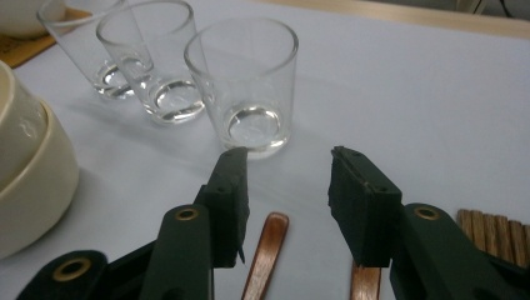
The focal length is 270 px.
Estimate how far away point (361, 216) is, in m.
0.077
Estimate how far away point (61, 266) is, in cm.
5.6
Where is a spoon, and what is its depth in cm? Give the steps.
Location: (276, 221)
Endpoints: (255, 254), (275, 260)
Size in the image = √((275 − 255)² + (260 − 254)²) = 21 px
True size ≈ 1.3 cm
Depth = focal length × true size ÷ size in the image = 270 × 1.3 ÷ 21 = 16.7 cm
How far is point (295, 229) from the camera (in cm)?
18.5
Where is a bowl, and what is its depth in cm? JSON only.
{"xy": [38, 194], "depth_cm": 16.0}
